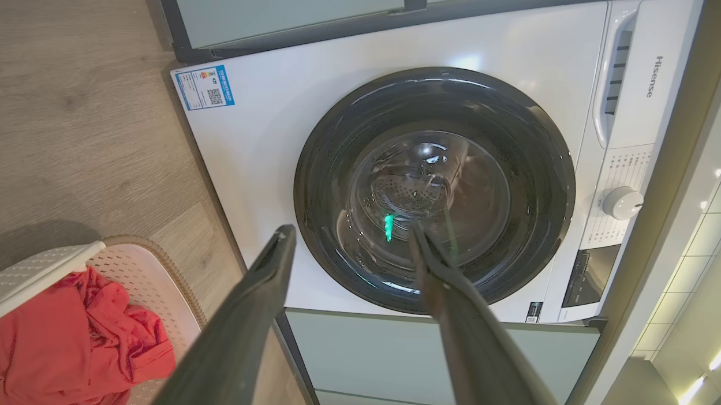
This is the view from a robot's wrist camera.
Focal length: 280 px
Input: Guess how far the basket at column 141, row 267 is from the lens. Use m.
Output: 0.377 metres
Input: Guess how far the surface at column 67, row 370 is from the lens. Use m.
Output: 0.319 metres
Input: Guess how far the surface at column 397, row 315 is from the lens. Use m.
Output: 0.714 metres
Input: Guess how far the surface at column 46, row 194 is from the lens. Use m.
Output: 0.356 metres
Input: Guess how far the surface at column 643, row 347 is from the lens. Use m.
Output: 1.359 metres
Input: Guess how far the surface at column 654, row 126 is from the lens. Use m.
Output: 0.403 metres
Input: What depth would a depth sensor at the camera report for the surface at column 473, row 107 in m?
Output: 0.410 metres
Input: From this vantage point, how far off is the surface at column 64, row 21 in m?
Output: 0.370 metres
